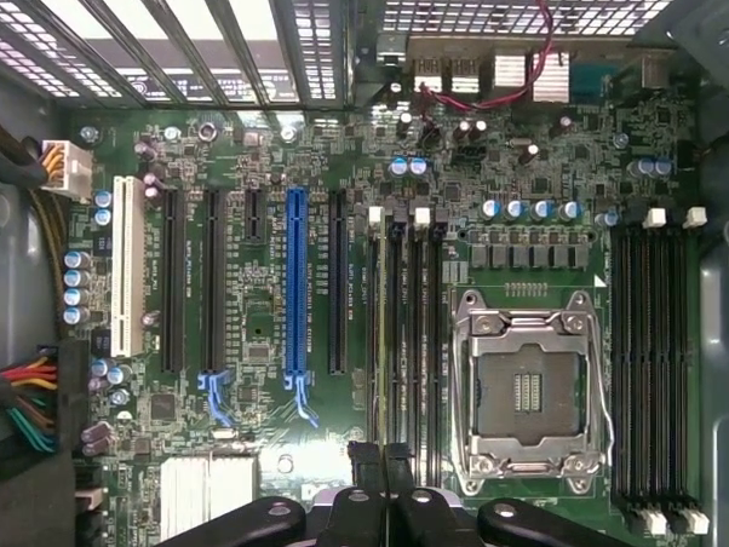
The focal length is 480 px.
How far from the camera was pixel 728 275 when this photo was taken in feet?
0.769

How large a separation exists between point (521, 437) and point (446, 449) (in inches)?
1.49

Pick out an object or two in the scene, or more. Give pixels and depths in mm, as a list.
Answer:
- socket (528,392): 239 mm
- ram (380,337): 235 mm

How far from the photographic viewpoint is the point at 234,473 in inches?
8.95

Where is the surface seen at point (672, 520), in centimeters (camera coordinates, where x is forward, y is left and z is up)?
(22.6, -14.8, -11.9)

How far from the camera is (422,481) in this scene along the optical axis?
0.235 meters

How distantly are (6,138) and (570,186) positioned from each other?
25.9cm

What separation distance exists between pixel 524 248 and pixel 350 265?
87 millimetres

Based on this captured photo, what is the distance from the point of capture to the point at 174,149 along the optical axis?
0.787 ft

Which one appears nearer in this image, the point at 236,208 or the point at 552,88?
the point at 552,88

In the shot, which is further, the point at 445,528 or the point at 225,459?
the point at 225,459

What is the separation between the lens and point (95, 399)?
0.766ft

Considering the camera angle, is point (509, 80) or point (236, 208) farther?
point (236, 208)

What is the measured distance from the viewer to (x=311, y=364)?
0.238 meters

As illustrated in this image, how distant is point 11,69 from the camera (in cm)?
19.6

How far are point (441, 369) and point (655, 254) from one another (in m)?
0.123

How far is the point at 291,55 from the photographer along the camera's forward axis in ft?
0.614

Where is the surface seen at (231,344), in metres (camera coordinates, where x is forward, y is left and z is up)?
(0.237, 0.066, -0.036)
